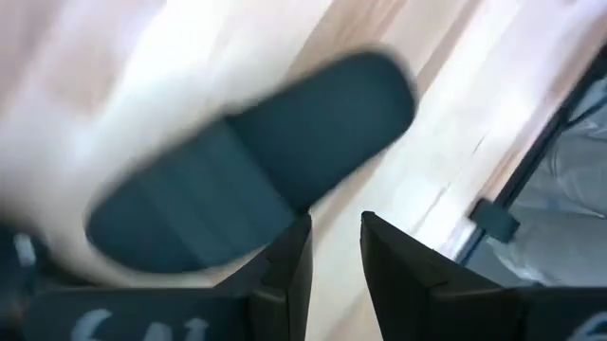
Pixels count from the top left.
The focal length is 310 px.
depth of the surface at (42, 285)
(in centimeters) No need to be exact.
~19 centimeters
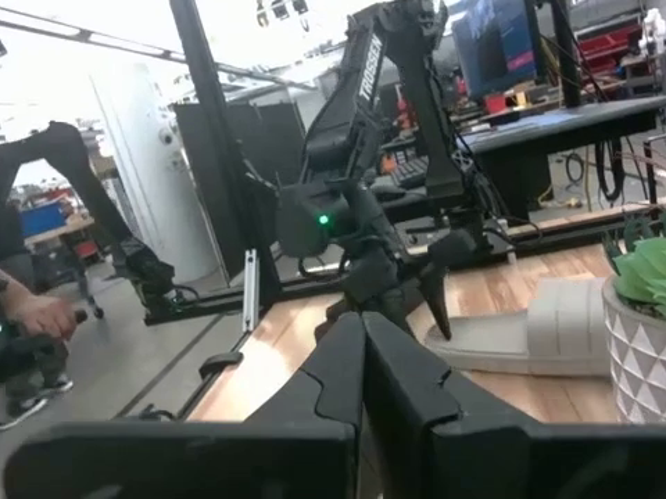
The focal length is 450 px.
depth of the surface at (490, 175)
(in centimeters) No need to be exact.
~114 centimeters
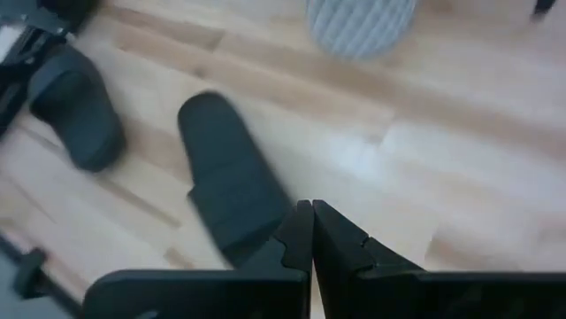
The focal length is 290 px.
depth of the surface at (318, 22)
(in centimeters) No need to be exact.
~32 centimeters
